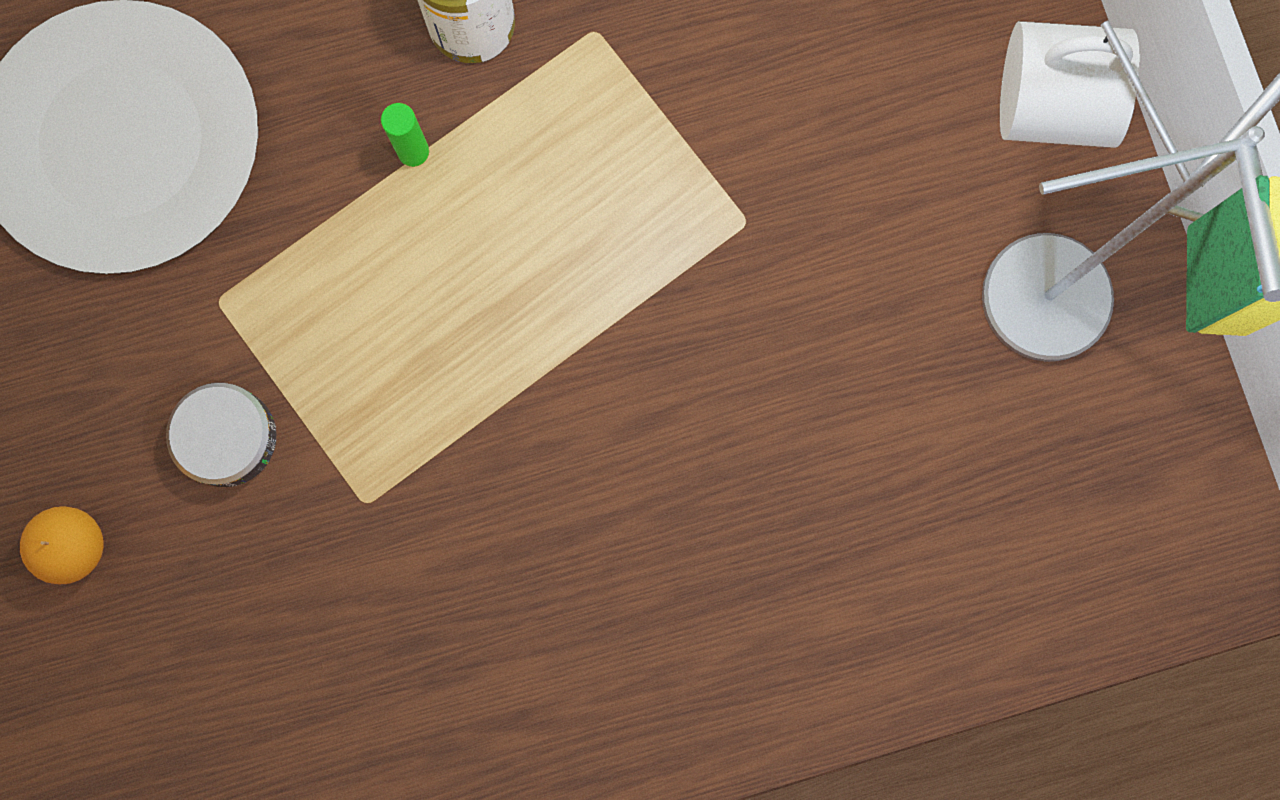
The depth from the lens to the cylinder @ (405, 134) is 1.168 metres.
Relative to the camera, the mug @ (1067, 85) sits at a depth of 0.944 metres.
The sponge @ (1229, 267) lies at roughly 0.835 metres from the camera.
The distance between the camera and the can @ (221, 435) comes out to 1.178 metres.
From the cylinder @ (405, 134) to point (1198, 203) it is 0.668 metres.
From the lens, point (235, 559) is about 1.198 metres away.
